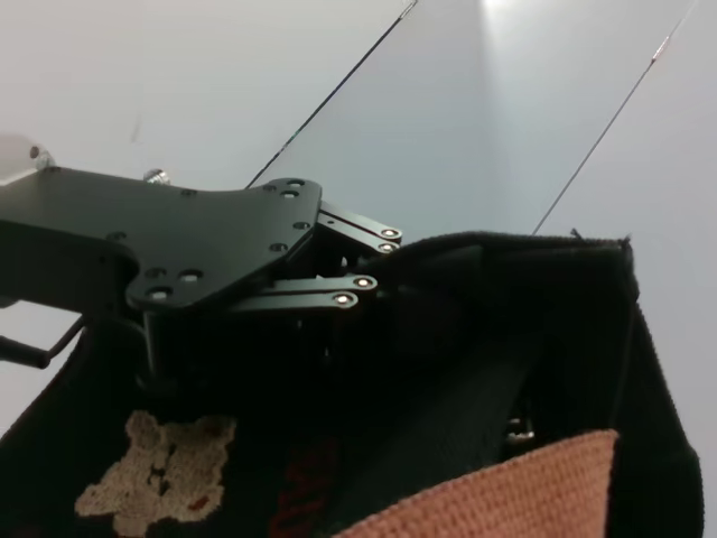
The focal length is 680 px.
Q: distance between point (193,147) and point (558,212)? Measure in mm. Answer: ~413 mm
Say whether point (444,43) sits closer to the lens than point (121,225) does. True or false? Answer: false
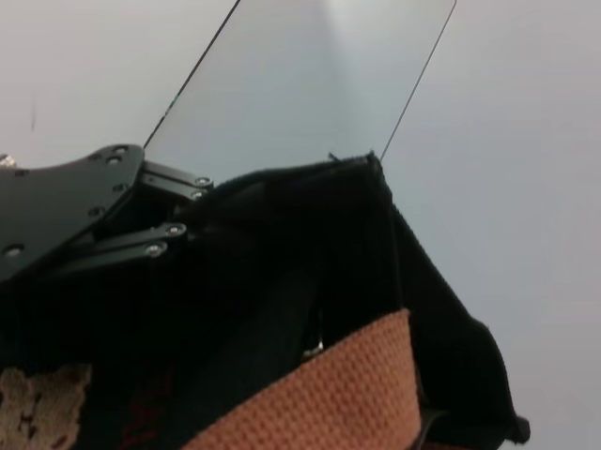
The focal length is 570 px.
Q: distance between point (41,44) and point (569,144)? Measure in mm. Answer: ~615 mm
Say whether point (190,30) sits closer to the lens than point (41,44) does. True or false? Answer: false
